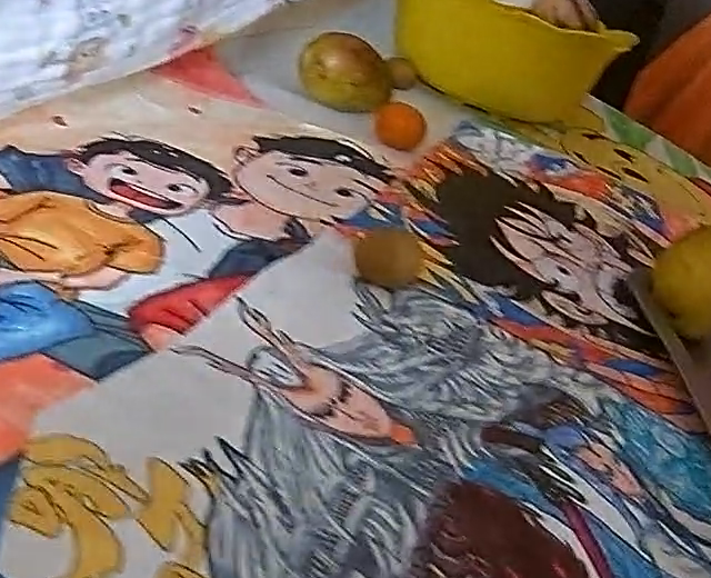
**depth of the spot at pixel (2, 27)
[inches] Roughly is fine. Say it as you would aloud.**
eleven inches

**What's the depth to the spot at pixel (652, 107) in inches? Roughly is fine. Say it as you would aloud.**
thirty-eight inches

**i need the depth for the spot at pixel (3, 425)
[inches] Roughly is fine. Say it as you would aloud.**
eight inches

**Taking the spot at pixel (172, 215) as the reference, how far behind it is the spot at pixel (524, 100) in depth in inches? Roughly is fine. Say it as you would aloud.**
eleven inches

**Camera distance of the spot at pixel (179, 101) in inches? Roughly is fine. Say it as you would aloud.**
eighteen inches

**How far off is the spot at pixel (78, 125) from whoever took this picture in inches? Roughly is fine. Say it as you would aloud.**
sixteen inches

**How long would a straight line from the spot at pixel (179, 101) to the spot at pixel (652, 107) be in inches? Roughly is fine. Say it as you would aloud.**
twenty-eight inches

